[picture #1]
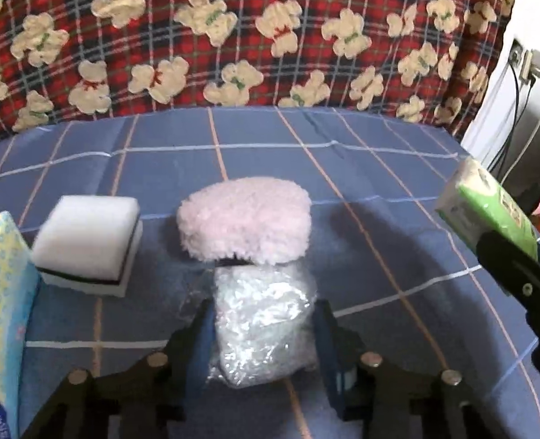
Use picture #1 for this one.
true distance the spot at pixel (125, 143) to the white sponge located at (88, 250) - 165 millimeters
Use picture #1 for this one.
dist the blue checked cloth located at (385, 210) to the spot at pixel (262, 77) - 235 millimeters
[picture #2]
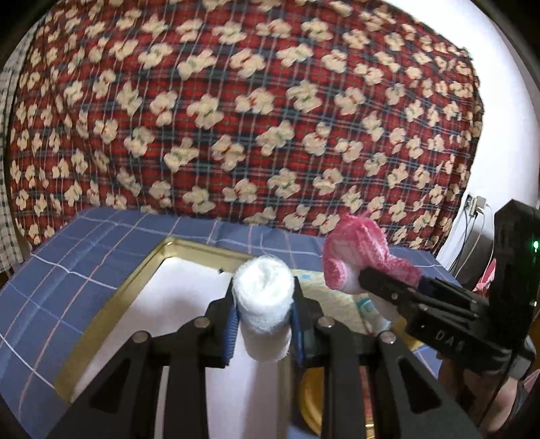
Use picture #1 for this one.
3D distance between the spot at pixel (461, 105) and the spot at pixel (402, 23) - 213 millimeters
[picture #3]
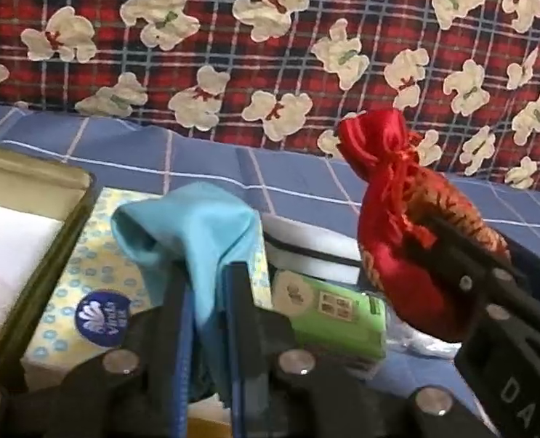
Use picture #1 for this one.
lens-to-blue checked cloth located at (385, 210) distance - 223 millimeters
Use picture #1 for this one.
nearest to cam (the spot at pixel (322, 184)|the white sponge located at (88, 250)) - the white sponge located at (88, 250)
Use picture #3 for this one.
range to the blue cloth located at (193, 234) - 113 millimeters
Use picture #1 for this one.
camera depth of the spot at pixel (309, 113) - 354 millimeters
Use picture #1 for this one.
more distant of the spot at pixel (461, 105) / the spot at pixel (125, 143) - the spot at pixel (461, 105)
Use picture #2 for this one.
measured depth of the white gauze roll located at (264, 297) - 90 millimeters
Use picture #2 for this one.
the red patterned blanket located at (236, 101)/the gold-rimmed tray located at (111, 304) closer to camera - the gold-rimmed tray
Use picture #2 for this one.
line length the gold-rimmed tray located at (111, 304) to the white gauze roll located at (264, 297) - 192 millimeters
